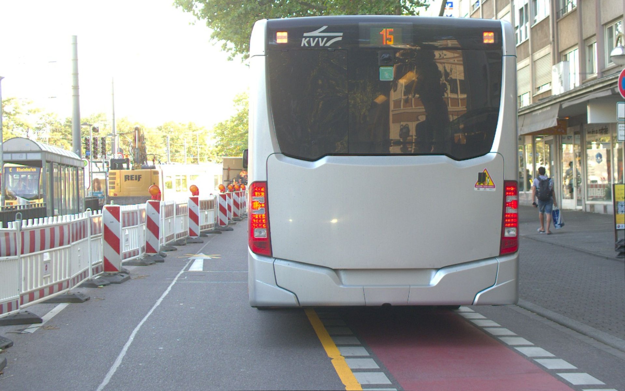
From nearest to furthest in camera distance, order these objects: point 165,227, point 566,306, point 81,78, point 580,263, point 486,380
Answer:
1. point 486,380
2. point 566,306
3. point 580,263
4. point 165,227
5. point 81,78

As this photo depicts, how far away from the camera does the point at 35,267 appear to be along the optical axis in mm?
12559

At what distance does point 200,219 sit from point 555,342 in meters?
18.7

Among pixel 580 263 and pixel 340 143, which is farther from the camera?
pixel 580 263

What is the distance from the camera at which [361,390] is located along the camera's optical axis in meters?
8.27

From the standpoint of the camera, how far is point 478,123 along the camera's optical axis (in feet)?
32.5

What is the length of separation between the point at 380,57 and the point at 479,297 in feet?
7.52

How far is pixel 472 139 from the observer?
388 inches

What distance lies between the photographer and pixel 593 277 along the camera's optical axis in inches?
677

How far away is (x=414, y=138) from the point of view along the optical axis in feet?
32.3

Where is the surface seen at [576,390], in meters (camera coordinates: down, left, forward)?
(1.48, -1.98, 8.32)

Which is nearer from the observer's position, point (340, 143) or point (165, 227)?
point (340, 143)

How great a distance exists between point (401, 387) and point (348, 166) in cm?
226

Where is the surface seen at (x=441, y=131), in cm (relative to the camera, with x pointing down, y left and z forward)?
(-52, -116, 986)

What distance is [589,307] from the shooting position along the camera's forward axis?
44.0ft

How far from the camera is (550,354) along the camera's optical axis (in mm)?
10015

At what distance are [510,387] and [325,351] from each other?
2150 millimetres

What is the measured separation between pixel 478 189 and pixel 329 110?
4.87 ft

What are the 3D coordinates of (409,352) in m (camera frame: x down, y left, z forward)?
(1.44, -0.90, 10.09)

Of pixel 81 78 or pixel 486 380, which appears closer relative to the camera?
pixel 486 380

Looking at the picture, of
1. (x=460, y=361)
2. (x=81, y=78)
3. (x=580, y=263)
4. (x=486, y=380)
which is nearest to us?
(x=486, y=380)

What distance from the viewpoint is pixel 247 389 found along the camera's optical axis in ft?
27.3

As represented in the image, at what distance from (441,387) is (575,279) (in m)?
9.18
